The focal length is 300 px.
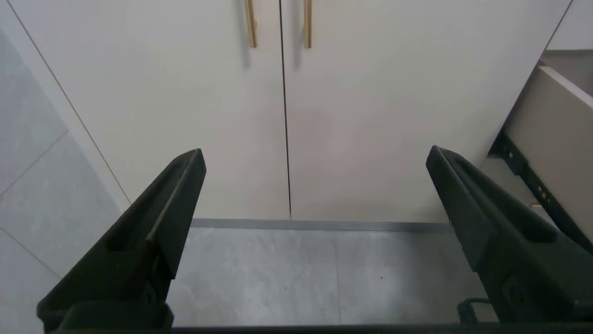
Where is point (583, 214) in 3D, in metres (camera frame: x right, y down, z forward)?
(0.425, 0.068, 0.440)

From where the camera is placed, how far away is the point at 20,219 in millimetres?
509

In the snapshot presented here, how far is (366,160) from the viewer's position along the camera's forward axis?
2.145 feet

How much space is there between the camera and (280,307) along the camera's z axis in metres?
0.766

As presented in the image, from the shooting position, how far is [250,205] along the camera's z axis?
0.772 meters

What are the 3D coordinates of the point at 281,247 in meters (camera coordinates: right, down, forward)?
(-0.041, 0.230, 0.892)

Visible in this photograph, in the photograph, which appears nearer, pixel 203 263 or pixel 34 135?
pixel 34 135

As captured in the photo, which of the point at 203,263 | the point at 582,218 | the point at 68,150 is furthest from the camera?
the point at 203,263

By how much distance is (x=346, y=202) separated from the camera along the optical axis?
0.762 m

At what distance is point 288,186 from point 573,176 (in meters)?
0.514

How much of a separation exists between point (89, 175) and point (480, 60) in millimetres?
809

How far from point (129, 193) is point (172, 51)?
411 mm

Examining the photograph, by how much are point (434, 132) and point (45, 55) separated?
70.5cm

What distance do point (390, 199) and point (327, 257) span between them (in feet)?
0.836

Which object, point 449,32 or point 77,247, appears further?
point 77,247

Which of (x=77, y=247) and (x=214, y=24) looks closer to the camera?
(x=214, y=24)

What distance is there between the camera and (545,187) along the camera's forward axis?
1.666ft

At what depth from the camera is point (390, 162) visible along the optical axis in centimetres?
65.9

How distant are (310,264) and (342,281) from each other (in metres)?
0.097

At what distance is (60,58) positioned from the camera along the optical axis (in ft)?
1.646

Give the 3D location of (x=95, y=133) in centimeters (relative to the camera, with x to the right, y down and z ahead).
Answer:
(-40.4, -7.2, 61.0)

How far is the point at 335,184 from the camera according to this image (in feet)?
2.330

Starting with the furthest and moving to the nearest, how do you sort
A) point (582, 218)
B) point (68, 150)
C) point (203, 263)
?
point (203, 263), point (68, 150), point (582, 218)
